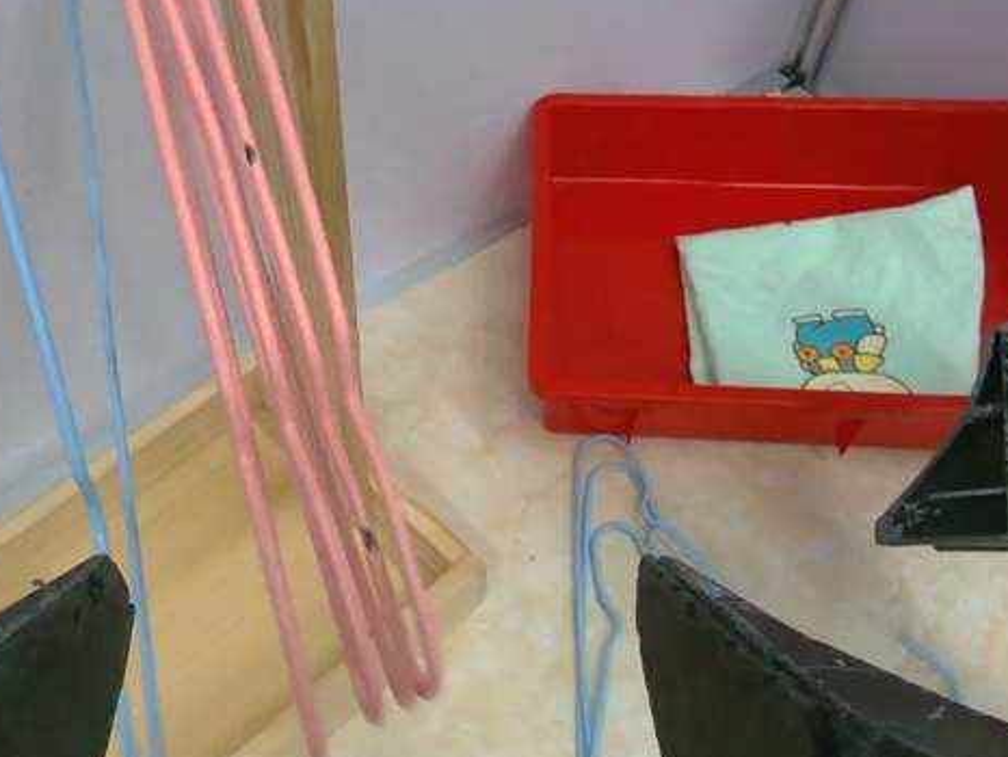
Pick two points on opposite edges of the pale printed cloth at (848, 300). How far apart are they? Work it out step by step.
Physical size ≈ 20.6 cm
Endpoints: (689, 317), (982, 287)
Size in pixels = √((982 − 689)² + (317 − 287)²) = 295 px
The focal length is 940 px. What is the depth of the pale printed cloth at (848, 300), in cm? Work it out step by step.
Distance from the camera = focal length × physical size / size in pixels = 940 × 20.6 / 295 = 65.6 cm
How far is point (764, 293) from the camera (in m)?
0.702
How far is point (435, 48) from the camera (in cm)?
64.7
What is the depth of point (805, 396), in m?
0.590
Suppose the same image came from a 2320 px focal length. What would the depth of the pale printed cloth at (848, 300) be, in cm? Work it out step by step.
Distance from the camera = focal length × physical size / size in pixels = 2320 × 20.6 / 295 = 162.0 cm
